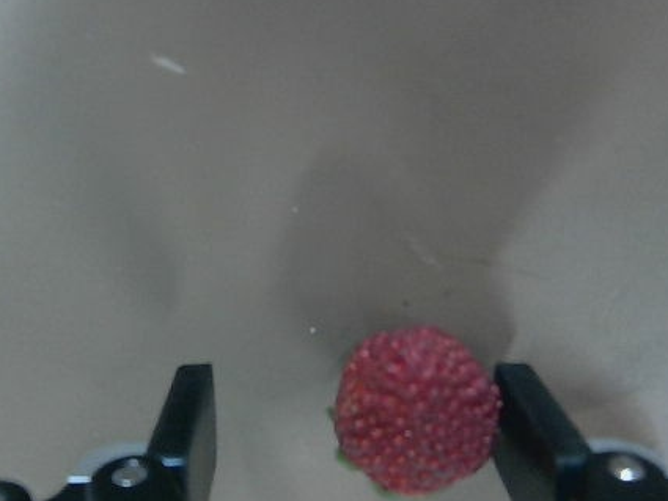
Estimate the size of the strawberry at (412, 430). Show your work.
Actual size ≈ 3.1 cm
Opposite edges: (399, 491), (435, 329)
Size in pixels = √((435 - 399)² + (491 - 329)²) = 166 px
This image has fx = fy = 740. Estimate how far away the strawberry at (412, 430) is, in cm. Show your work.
Depth = focal length × actual size / size in pixels = 740 × 3.1 / 166 = 13.8 cm
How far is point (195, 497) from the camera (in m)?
0.125
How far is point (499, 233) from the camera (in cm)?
13.6
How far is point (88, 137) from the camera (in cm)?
14.1
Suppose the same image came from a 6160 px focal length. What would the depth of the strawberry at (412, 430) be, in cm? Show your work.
Depth = focal length × actual size / size in pixels = 6160 × 3.1 / 166 = 115.0 cm
